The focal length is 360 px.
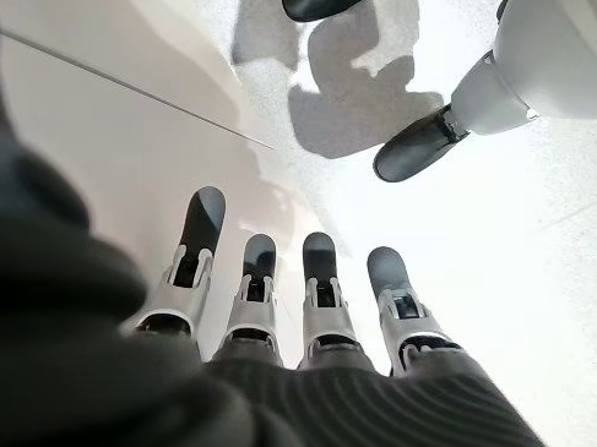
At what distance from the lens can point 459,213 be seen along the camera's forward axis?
569mm

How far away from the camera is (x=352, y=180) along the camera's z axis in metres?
0.575

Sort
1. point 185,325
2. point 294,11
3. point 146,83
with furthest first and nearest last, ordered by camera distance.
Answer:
point 294,11 > point 146,83 > point 185,325

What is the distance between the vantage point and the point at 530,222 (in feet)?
1.847

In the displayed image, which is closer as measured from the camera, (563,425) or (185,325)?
(185,325)

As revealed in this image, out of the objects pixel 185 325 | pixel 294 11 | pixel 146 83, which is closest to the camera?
pixel 185 325

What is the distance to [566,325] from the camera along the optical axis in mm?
563

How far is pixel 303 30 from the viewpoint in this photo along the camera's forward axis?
1.834ft

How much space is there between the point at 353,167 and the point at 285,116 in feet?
0.425

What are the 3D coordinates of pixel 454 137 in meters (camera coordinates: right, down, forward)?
(0.206, -0.113, 0.524)

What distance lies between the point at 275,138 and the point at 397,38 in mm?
217

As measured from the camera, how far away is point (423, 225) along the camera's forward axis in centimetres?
57.3

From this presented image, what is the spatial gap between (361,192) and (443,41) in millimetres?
229

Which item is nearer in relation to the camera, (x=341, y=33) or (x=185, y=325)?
(x=185, y=325)

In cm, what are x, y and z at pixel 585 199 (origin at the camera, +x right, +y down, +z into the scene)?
(39.7, -3.2, 55.7)

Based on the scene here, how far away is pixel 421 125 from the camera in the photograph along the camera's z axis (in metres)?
0.538

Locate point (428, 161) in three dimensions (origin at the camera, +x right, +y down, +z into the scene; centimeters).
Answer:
(18.0, -8.6, 54.4)

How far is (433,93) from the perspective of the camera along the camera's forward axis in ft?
1.814

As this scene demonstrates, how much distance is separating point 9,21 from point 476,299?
610 mm

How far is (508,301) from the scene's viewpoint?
56.9cm

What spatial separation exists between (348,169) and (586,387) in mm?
476

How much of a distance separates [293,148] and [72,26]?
1.398ft

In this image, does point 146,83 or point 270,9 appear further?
point 270,9
